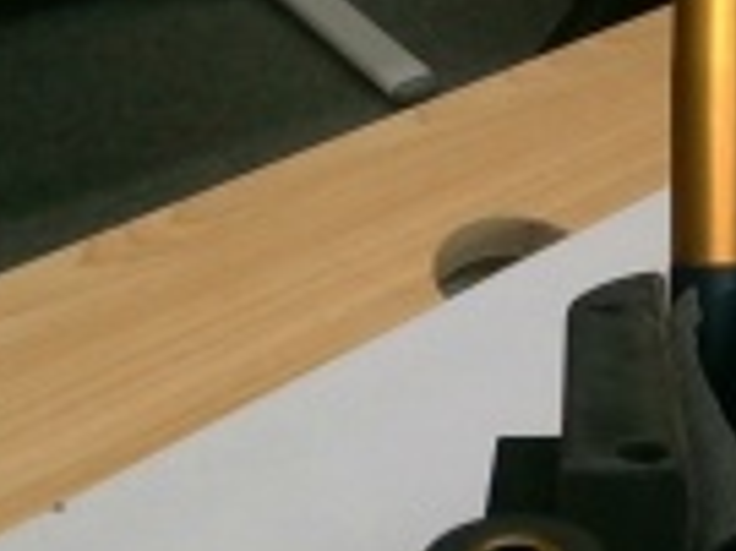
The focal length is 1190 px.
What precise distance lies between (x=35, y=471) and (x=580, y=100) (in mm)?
221

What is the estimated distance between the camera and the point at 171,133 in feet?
5.050

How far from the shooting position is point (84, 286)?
1.179ft

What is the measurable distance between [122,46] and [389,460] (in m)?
1.473

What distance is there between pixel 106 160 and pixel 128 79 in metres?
0.173

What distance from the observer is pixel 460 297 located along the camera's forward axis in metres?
0.323

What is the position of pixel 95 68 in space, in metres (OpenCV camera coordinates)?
(-0.341, -0.267, 1.644)

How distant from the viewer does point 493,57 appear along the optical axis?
1.681 metres

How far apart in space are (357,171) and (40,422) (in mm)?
129

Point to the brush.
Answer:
(706, 79)

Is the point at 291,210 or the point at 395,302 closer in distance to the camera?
the point at 395,302

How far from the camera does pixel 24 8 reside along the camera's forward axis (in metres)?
1.752

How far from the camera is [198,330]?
1.134ft

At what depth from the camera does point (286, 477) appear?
28.2cm

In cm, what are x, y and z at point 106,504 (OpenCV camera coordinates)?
(-5.7, 5.2, 28.0)

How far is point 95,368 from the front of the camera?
1.105 feet
